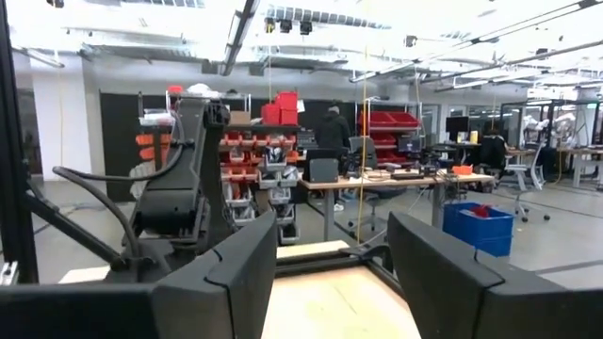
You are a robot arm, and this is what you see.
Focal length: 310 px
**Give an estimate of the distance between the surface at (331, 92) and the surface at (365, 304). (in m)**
4.95 meters

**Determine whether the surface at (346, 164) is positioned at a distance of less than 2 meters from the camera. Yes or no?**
no

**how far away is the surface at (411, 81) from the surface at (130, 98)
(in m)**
4.52 meters

